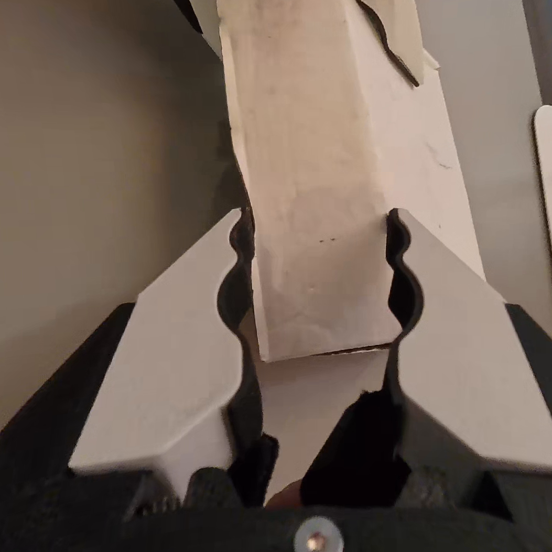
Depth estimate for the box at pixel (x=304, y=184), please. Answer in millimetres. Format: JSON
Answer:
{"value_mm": 148}
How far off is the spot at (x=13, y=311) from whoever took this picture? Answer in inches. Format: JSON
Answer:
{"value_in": 7.1}
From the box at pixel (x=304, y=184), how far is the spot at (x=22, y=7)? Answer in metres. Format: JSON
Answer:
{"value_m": 0.161}
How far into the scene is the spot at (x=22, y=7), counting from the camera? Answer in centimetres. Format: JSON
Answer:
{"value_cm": 19.9}
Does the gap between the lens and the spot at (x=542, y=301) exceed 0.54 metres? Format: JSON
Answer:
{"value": false}
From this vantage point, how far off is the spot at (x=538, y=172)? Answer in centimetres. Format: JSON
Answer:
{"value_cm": 33.5}
